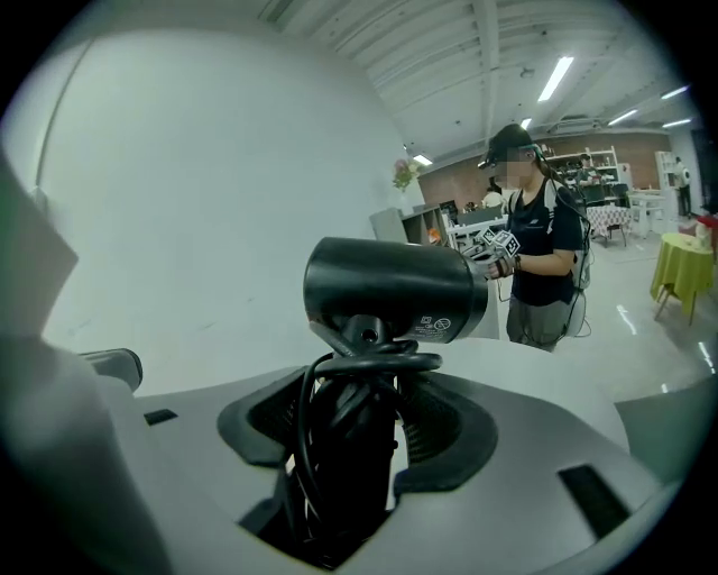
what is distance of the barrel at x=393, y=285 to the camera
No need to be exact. 11 centimetres
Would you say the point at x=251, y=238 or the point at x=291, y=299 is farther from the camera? the point at x=291, y=299
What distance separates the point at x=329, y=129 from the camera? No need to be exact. 55 centimetres
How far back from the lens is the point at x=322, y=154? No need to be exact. 52 centimetres
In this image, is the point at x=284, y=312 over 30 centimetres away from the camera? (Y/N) Y
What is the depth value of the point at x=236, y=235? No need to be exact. 32 centimetres
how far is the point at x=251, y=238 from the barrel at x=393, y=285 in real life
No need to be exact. 37 centimetres
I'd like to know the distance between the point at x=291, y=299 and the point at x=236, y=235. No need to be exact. 20 centimetres
